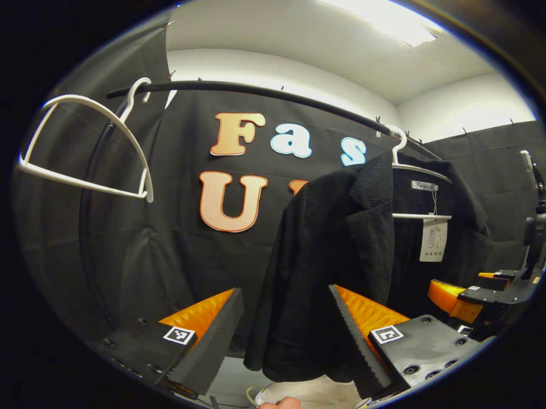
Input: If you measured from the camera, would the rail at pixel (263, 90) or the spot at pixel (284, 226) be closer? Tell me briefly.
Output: The rail at pixel (263, 90) is nearer the lens.
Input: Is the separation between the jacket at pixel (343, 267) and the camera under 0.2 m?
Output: No
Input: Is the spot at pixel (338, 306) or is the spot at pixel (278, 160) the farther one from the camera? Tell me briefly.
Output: The spot at pixel (278, 160), it's more distant.
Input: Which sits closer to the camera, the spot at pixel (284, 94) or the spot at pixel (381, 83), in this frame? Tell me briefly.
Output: Looks like the spot at pixel (284, 94).
